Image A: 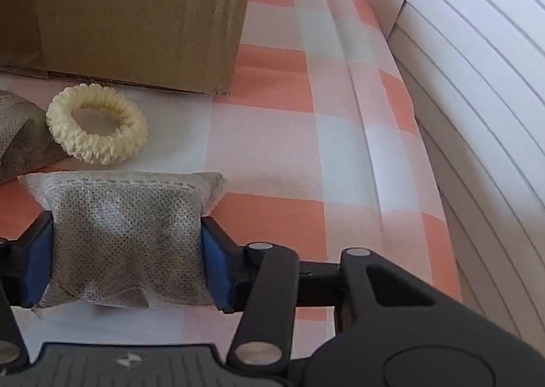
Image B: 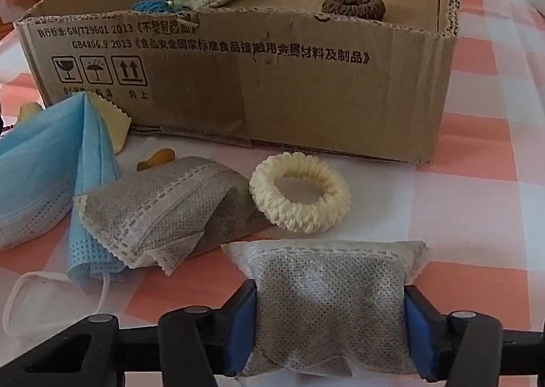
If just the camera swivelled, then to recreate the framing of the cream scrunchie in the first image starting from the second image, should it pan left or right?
right
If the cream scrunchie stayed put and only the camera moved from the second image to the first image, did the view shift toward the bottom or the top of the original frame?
the bottom
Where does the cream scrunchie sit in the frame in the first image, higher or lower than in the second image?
higher
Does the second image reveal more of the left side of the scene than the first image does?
yes
